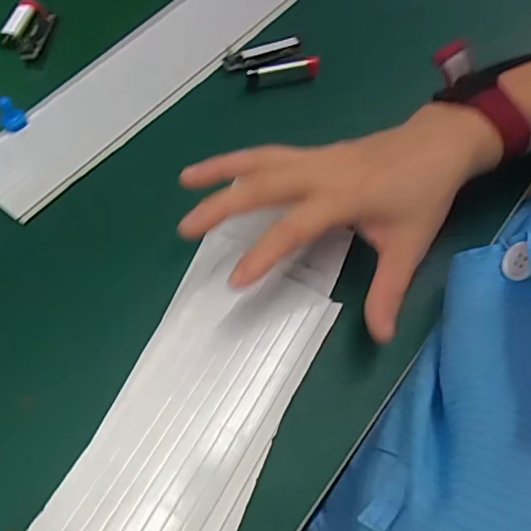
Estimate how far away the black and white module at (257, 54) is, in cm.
41.4
